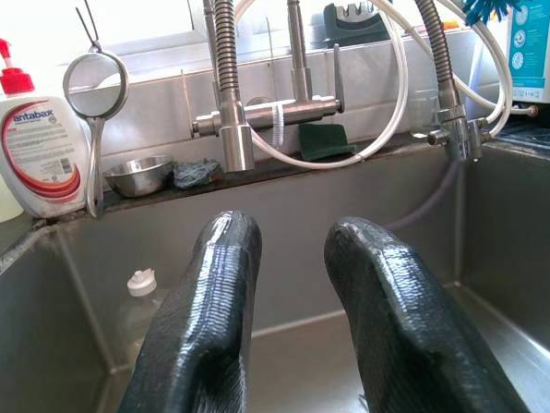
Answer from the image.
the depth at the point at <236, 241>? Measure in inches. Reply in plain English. 3.0 inches.
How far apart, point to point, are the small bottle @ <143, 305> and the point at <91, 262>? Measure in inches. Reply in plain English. It's about 3.9 inches.
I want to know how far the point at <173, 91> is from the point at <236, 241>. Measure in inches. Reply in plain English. My estimate is 17.1 inches.
